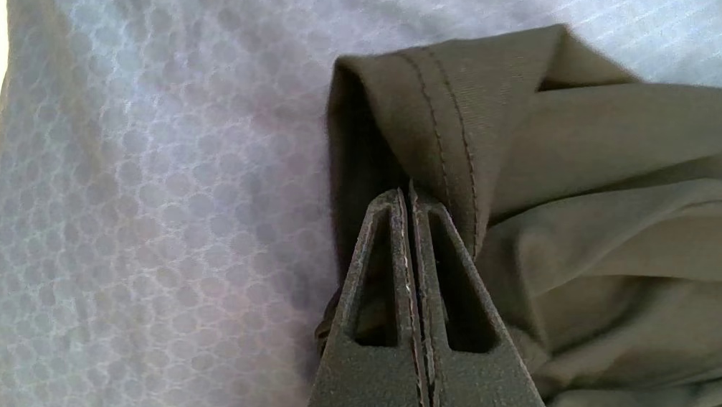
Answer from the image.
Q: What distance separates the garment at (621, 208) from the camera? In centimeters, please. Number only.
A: 16.0
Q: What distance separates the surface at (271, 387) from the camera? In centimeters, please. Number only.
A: 14.9
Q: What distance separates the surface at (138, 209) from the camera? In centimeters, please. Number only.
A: 13.3
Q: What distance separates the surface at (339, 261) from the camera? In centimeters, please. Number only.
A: 14.3
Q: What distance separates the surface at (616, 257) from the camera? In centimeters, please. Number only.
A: 16.6
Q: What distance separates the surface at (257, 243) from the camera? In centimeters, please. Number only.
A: 13.9
